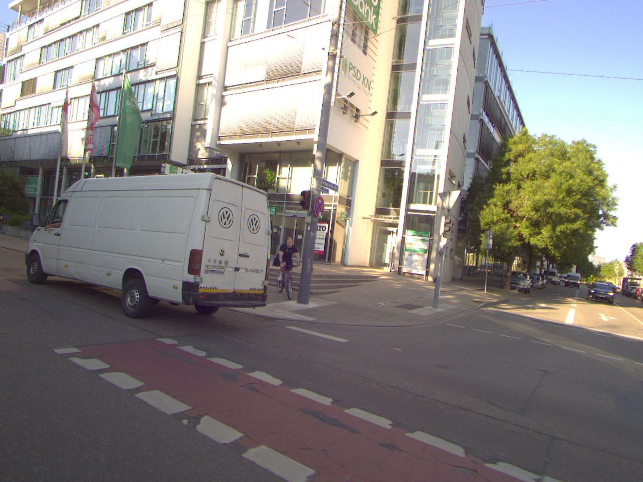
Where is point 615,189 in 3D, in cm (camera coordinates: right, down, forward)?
(1887, -314, 2563)

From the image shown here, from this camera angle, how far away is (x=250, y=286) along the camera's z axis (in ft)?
22.3

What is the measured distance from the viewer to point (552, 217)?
26.2 m

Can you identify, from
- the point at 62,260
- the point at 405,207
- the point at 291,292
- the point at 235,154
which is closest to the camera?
the point at 62,260

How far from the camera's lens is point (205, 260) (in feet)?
19.9

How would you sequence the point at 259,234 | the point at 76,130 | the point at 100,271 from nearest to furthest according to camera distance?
1. the point at 259,234
2. the point at 100,271
3. the point at 76,130

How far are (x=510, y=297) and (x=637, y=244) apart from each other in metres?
43.6

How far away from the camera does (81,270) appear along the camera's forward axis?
8.02 meters

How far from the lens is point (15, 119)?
46.4 meters

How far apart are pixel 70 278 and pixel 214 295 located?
13.9 feet

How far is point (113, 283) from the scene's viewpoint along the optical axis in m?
7.39

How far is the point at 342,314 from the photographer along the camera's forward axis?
10.5 meters

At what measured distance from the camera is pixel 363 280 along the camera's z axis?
1794 cm

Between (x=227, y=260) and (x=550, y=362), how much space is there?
649 cm

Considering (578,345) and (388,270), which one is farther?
(388,270)

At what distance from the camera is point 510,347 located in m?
8.87

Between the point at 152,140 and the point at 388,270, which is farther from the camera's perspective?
the point at 152,140

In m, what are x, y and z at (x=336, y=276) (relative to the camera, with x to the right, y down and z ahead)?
(0.65, 1.45, 16.67)

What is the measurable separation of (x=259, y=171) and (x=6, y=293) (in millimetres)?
23538

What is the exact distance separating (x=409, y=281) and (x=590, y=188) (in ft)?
40.0

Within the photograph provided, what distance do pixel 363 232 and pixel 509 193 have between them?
9.84 meters

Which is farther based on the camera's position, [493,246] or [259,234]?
[493,246]

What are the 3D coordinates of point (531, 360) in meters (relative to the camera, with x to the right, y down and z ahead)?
(4.11, 2.26, 7.73)
